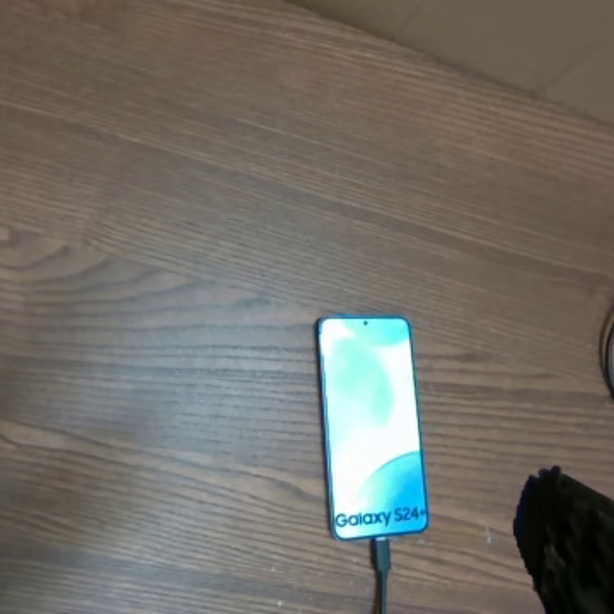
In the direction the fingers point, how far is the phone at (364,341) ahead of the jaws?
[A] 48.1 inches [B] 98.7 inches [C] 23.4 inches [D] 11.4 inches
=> [D]
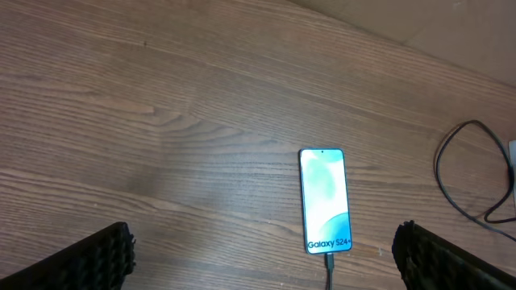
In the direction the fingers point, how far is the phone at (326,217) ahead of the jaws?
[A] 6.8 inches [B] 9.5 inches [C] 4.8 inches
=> [B]
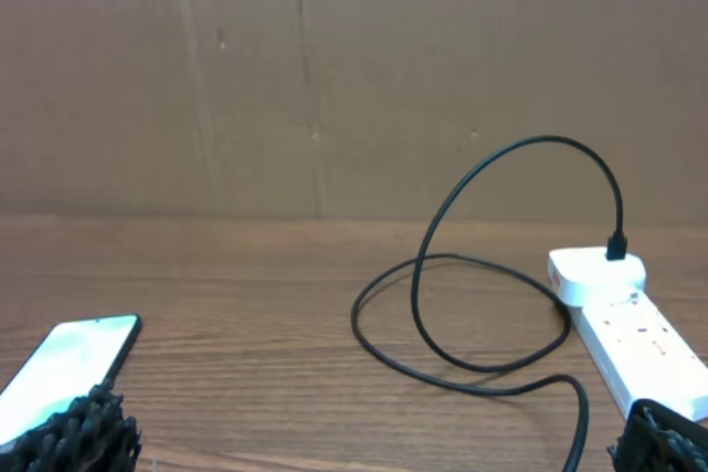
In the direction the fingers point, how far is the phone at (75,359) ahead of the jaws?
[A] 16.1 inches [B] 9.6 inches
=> [B]
